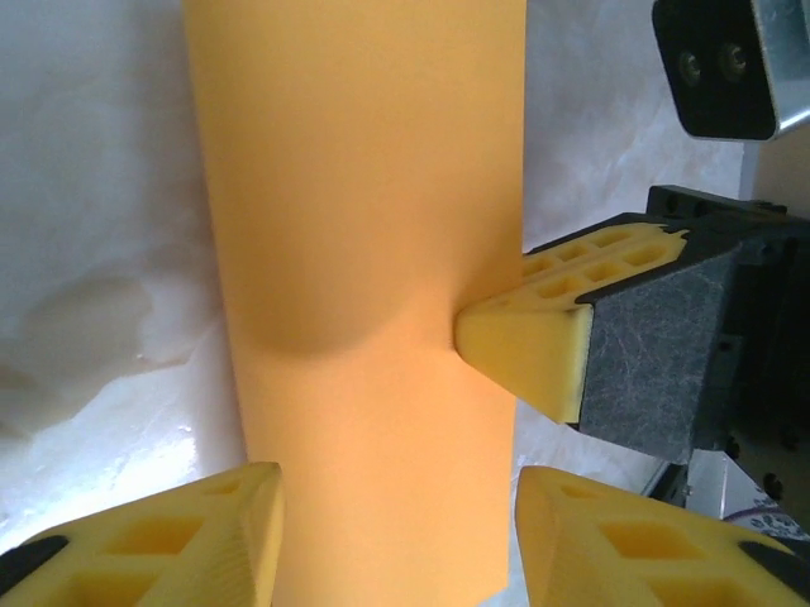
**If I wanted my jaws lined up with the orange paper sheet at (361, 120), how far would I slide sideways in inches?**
0.3 inches to the left

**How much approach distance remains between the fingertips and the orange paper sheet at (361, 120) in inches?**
~1.7 inches

